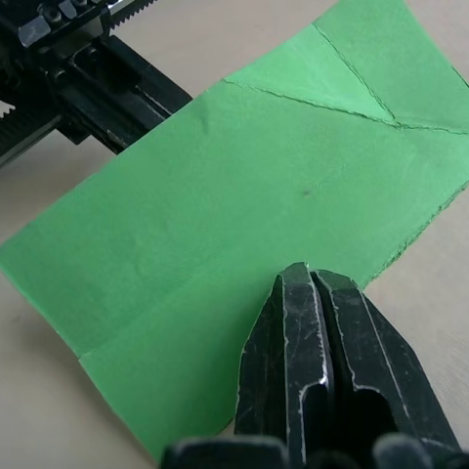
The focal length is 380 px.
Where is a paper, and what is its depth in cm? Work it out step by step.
Pixel: (319, 156)
Edges: (81, 362), (449, 66)
Apparent size = √((449 − 81)² + (362 − 66)²) = 472 px
Physical size ≈ 15.8 cm
Distance from the camera = focal length × physical size ÷ apparent size = 380 × 15.8 ÷ 472 = 12.7 cm
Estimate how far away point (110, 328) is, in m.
0.100
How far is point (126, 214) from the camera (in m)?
0.105
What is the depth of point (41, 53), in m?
0.108
